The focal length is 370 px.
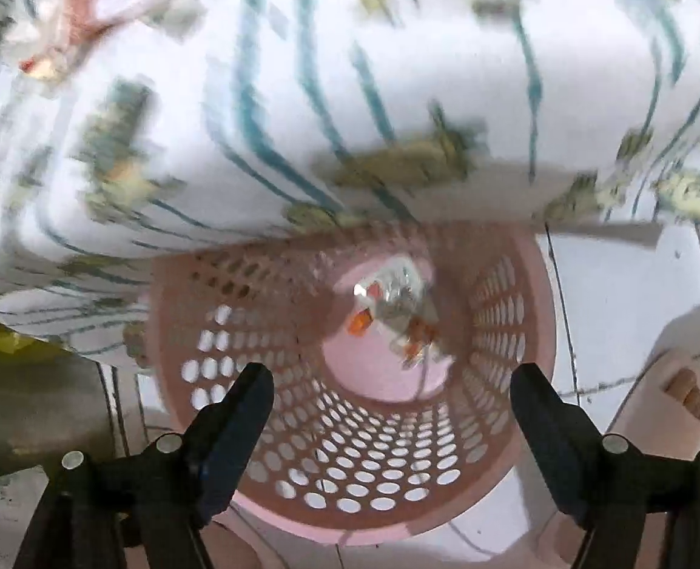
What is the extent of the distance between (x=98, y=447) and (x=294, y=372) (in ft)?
1.223

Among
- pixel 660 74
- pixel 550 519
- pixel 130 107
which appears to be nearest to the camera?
pixel 660 74

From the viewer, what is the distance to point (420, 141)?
84mm

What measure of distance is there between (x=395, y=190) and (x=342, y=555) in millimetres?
465

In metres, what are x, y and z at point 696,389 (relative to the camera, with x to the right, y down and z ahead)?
(0.377, 0.125, 0.266)

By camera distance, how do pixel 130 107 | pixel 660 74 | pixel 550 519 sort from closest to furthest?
pixel 660 74, pixel 130 107, pixel 550 519

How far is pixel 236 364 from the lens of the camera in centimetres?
28.9

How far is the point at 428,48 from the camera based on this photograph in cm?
6.9

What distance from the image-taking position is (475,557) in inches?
13.16

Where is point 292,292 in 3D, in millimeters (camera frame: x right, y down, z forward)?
(-58, 8, 374)

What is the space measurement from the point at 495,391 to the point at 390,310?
0.168 m

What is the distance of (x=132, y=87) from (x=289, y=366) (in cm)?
29.4

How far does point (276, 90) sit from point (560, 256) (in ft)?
1.204

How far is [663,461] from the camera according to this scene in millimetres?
55

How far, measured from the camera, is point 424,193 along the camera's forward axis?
103 mm

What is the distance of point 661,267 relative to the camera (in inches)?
12.36

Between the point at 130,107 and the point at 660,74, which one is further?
the point at 130,107

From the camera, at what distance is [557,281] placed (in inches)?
13.83

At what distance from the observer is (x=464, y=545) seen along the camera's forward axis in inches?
13.41

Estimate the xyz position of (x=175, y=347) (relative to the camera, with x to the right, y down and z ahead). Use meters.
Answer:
(-0.121, 0.044, 0.236)

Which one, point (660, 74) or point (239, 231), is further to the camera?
point (239, 231)

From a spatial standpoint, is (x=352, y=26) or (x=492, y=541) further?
(x=492, y=541)

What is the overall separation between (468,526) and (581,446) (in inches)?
14.69
